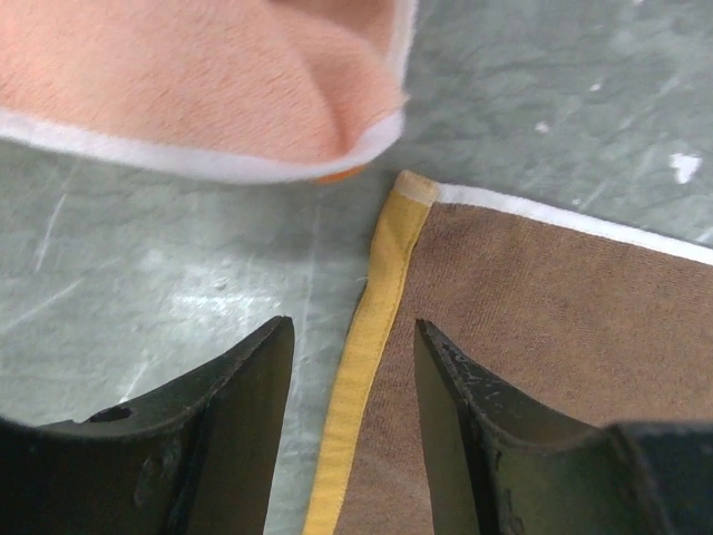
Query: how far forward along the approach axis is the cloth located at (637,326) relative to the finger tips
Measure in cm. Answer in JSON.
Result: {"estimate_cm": 3.5}
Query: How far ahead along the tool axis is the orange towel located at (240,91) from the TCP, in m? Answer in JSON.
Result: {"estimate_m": 0.010}
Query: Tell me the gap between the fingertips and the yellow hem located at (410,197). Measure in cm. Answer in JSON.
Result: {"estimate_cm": 5.2}
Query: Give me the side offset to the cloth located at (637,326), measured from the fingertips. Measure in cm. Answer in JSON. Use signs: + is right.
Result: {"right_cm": 12.4}
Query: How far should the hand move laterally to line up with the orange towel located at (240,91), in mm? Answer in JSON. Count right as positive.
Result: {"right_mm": -21}
